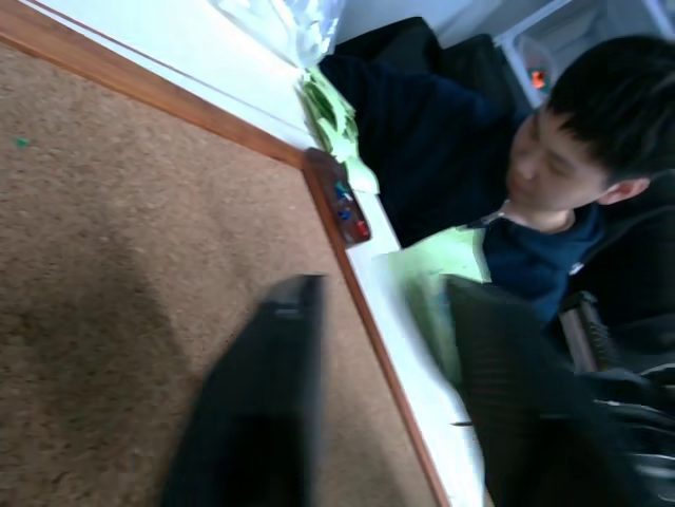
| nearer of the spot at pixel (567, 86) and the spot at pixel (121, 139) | The spot at pixel (121, 139). |
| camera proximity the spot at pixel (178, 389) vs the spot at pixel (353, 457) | The spot at pixel (178, 389). |
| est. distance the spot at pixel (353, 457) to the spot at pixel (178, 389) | 0.11 metres. |
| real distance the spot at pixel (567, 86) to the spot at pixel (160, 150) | 0.49 metres. |
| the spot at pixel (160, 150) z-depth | 0.17 metres. |
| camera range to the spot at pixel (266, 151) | 0.26 metres. |
